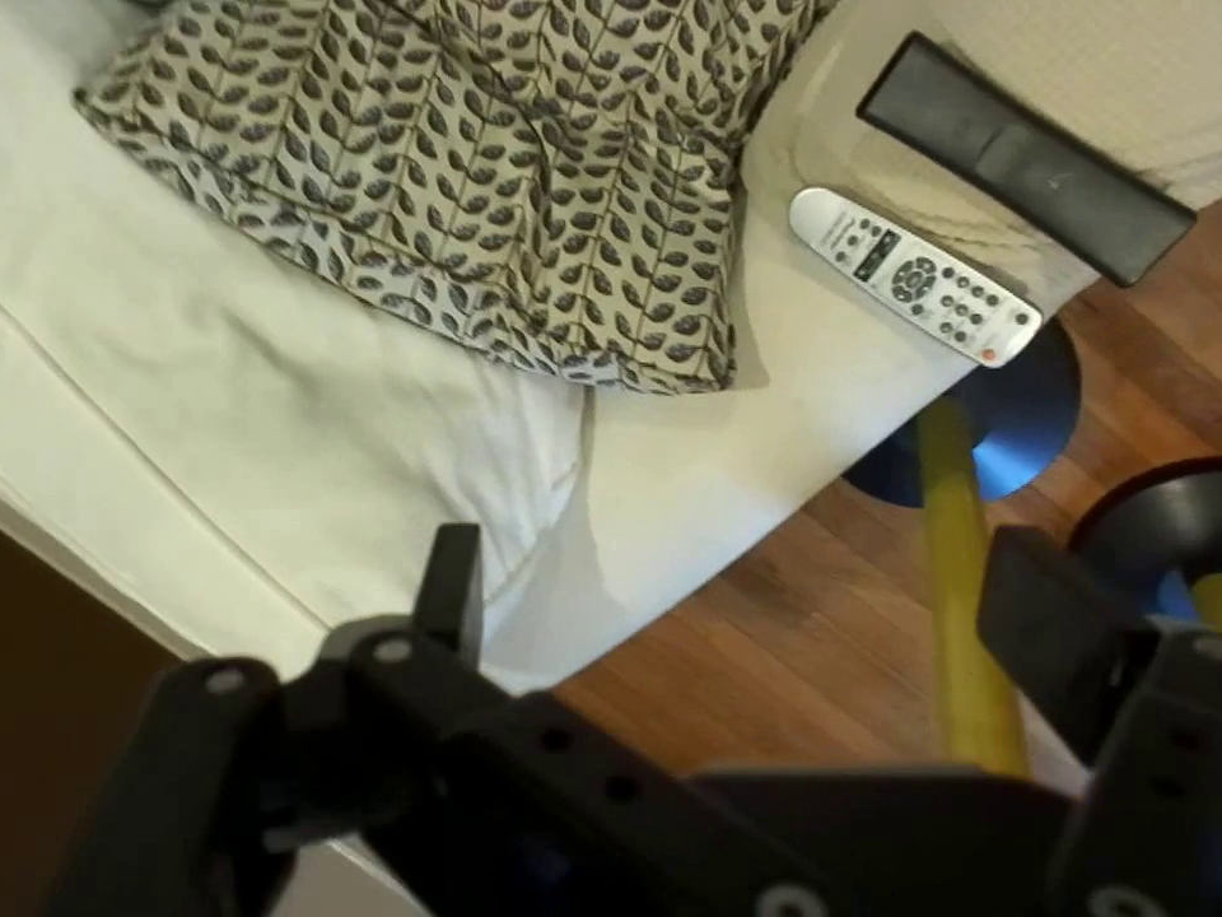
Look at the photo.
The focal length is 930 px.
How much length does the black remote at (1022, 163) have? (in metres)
0.187 m.
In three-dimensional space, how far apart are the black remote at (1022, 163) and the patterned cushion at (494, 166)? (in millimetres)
327 mm.
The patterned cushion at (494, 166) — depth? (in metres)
0.641 m.
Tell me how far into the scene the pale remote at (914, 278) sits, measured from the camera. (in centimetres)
57.0 cm.
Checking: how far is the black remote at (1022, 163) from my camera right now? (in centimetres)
52.5 cm.
